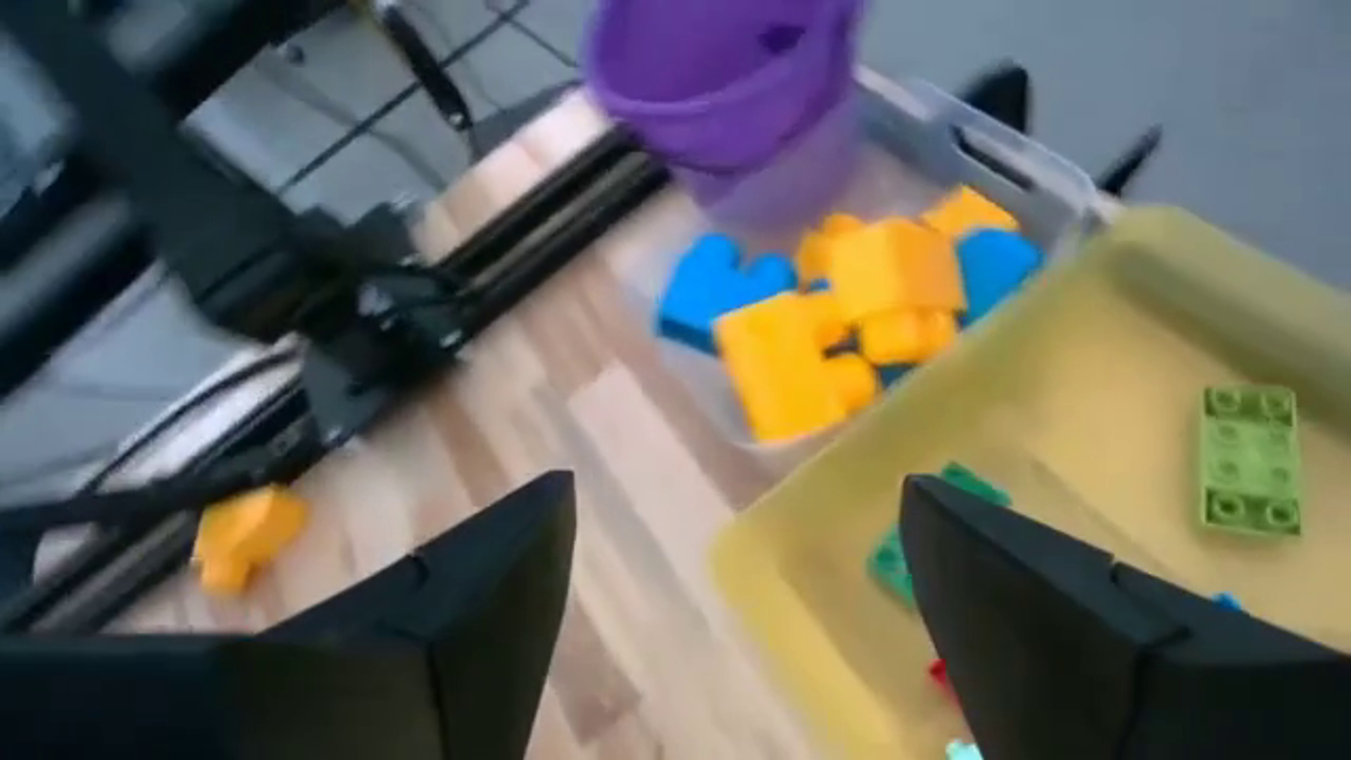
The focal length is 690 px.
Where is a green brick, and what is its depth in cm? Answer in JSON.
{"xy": [1250, 429], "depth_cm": 27.9}
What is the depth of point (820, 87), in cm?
33.5
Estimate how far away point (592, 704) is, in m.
0.35
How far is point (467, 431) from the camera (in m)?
0.47
